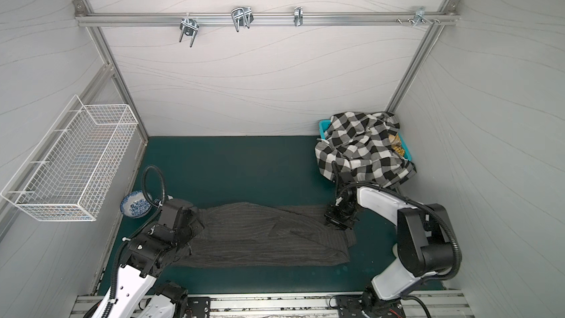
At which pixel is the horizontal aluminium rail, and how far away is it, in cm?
(82, 18), 79.2 cm
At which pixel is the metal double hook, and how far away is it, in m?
(242, 17), 0.791 m
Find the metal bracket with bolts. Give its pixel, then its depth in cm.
(418, 16), 79.1 cm
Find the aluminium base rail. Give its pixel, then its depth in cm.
(275, 310), 76.3 cm
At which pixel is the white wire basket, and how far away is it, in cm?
(65, 179), 68.7 cm
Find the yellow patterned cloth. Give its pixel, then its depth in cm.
(393, 139), 108.1 cm
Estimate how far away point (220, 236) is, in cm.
82.1
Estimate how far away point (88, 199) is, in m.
0.586
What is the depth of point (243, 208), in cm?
87.6
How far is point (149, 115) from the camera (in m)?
1.171
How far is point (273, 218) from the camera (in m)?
0.933
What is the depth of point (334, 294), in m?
0.801
